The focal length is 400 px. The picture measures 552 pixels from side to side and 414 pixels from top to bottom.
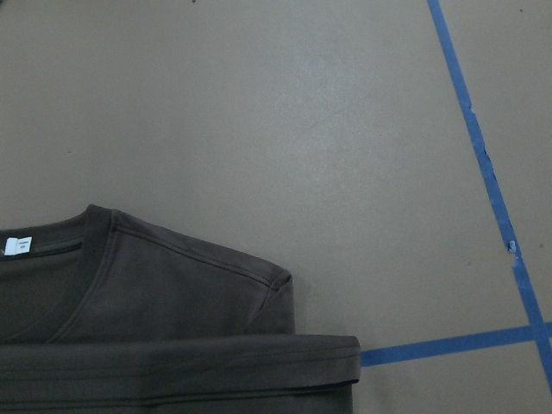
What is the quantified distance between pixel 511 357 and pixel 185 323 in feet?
0.733

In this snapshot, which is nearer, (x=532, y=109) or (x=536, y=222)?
(x=536, y=222)

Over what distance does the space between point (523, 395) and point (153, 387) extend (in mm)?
244

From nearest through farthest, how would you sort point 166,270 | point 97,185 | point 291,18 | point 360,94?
point 166,270, point 97,185, point 360,94, point 291,18

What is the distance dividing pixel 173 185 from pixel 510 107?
0.920 feet

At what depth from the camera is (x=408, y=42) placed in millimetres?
349

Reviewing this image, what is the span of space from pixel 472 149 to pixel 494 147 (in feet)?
0.060

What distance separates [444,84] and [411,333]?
205 millimetres

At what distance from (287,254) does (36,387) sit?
193 millimetres

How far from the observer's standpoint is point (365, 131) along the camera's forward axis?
0.323 m

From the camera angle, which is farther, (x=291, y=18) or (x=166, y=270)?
(x=291, y=18)

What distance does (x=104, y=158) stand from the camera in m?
0.321

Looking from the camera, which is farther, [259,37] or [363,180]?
[259,37]

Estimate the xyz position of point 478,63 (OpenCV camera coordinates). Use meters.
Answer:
(0.172, -0.122, 0.341)

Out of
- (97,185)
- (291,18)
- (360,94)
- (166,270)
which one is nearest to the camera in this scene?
(166,270)

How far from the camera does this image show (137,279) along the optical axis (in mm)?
289

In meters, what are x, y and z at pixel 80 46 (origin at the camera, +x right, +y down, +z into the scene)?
(-0.175, -0.142, 0.355)

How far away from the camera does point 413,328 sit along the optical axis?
276mm

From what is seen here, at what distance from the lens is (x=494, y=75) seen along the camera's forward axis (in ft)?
1.105

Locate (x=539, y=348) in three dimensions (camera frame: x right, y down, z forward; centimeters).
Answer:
(17.8, 9.7, 26.9)

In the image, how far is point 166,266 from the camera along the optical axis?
0.292 metres

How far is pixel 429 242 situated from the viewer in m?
0.294

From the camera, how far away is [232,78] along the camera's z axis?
1.120 feet
